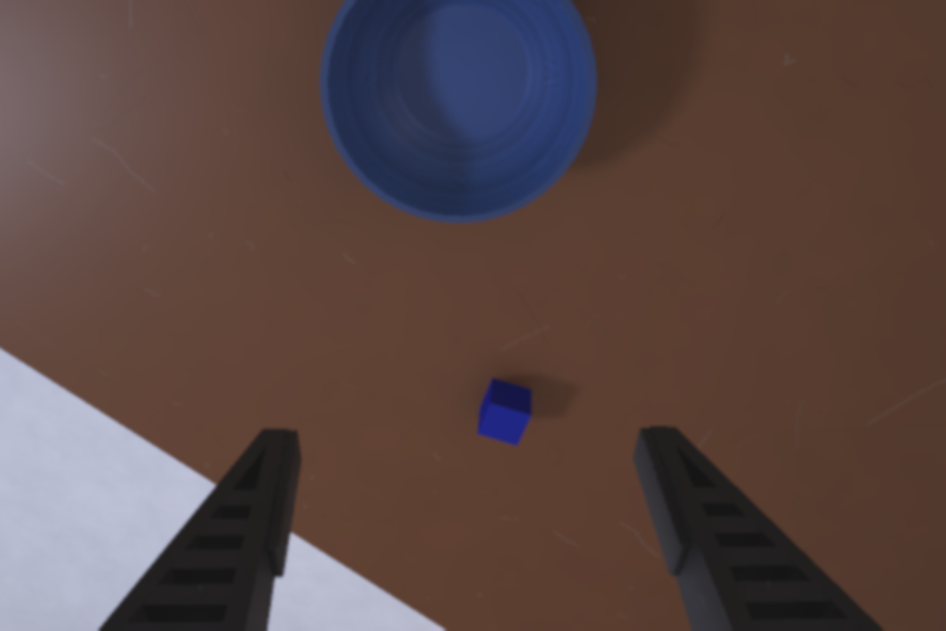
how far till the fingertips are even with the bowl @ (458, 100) 19.6 centimetres.
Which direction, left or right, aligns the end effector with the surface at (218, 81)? Left.
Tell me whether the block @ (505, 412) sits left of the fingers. No.
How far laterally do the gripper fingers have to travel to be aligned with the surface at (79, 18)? 15.2 centimetres left.
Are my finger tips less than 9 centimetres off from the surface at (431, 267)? No.
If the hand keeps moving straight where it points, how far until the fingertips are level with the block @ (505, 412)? 16.0 centimetres.
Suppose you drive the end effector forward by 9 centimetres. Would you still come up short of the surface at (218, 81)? Yes.
